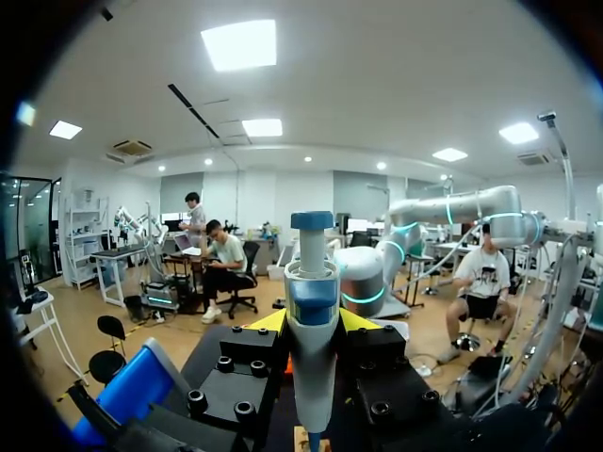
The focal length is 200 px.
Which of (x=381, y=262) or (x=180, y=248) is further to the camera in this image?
(x=180, y=248)

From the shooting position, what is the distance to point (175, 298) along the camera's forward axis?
1997mm

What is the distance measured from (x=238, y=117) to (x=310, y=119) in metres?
1.049

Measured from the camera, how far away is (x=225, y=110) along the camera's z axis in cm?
210.7

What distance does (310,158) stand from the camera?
4.355 metres

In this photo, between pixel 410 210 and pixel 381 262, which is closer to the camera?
pixel 381 262

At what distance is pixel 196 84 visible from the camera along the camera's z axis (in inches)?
54.41

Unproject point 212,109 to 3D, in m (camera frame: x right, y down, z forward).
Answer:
(-1.288, -1.647, 2.005)

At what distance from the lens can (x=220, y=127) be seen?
2.605 meters

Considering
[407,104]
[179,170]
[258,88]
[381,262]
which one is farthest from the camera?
[179,170]

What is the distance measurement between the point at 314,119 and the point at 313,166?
2.437 meters

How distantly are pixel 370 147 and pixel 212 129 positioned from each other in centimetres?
301.6

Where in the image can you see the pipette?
(313, 319)

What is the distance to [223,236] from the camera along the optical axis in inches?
86.32

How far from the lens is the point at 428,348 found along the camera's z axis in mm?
1471

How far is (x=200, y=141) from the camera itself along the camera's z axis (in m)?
3.019

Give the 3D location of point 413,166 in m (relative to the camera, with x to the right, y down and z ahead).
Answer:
(2.566, -1.740, 4.350)

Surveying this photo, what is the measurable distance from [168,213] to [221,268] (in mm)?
4491
